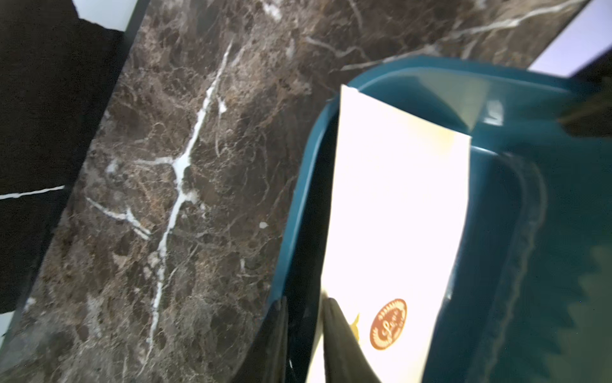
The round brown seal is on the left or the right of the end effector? right
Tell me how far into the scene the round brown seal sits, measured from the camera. The round brown seal sits about 4.8 inches away.
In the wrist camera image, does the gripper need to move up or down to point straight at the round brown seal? Down, in its own frame.
